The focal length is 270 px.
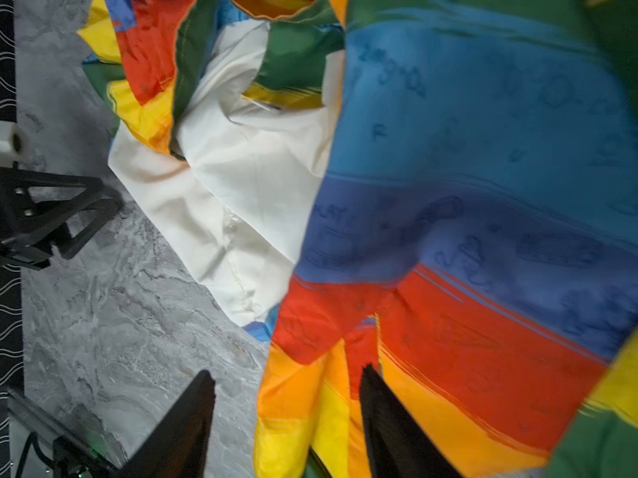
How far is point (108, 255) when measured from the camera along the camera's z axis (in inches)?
12.88

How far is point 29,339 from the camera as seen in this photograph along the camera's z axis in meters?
0.422

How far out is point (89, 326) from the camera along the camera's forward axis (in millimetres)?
351

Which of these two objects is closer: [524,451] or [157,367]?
[524,451]

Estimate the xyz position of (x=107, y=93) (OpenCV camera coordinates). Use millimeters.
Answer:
(-182, -118, 207)

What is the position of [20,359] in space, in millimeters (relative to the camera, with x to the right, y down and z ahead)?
(-610, 233, 478)

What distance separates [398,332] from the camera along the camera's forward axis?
0.175m

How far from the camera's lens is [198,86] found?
20.5 centimetres

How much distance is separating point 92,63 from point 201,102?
0.119 metres

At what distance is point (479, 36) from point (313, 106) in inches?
3.52

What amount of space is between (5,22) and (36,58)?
18.6 centimetres

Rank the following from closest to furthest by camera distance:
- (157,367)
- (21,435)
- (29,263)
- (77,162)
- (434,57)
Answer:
(434,57) → (29,263) → (157,367) → (77,162) → (21,435)

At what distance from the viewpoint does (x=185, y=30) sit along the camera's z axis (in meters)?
0.170

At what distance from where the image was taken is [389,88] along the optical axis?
0.105 metres

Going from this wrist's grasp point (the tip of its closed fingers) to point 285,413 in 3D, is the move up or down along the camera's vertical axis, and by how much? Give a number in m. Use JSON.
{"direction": "down", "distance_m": 0.059}

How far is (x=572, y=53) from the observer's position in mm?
107

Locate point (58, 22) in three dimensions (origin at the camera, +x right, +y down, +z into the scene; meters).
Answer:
(-0.387, -0.302, 0.343)

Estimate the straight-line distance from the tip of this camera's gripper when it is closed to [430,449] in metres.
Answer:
0.047

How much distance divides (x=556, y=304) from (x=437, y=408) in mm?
83

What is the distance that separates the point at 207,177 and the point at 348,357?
0.172 m

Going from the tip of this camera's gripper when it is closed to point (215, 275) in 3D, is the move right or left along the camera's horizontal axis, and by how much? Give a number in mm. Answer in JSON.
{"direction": "left", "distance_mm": 77}

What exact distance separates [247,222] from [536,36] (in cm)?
17.9

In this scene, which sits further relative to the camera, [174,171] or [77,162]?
[77,162]

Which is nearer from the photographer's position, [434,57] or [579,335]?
[434,57]

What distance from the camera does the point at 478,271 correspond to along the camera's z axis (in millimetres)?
155

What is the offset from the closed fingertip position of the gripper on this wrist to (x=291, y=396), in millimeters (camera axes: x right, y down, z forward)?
(-6, 47, 79)

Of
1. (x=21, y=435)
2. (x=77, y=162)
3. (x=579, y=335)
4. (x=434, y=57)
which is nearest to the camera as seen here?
(x=434, y=57)
